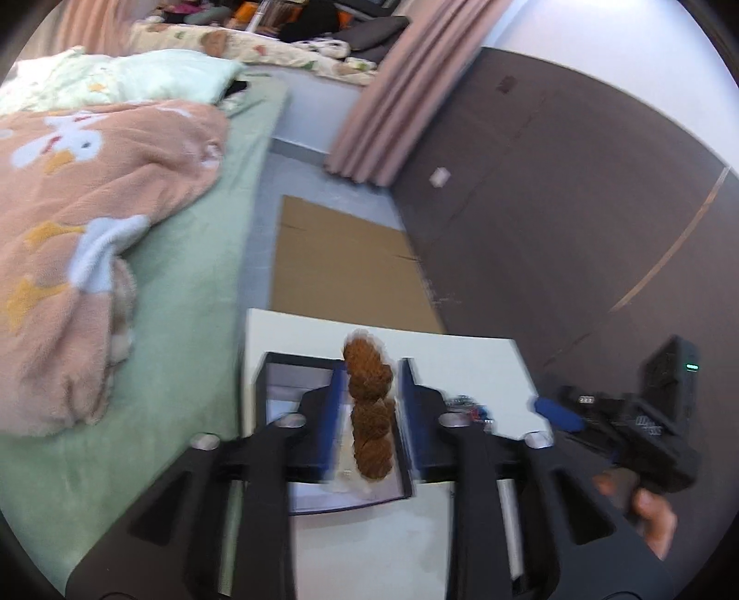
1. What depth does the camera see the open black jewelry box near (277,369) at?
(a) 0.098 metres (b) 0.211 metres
b
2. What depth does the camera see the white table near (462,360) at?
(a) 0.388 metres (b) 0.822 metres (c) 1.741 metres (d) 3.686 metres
a
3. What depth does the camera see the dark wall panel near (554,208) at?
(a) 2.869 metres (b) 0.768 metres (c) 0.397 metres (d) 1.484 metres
b
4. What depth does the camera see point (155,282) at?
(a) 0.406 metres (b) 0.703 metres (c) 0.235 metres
c
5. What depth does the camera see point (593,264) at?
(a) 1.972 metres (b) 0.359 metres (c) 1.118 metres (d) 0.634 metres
d
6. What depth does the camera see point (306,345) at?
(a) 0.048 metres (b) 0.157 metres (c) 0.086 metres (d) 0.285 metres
d
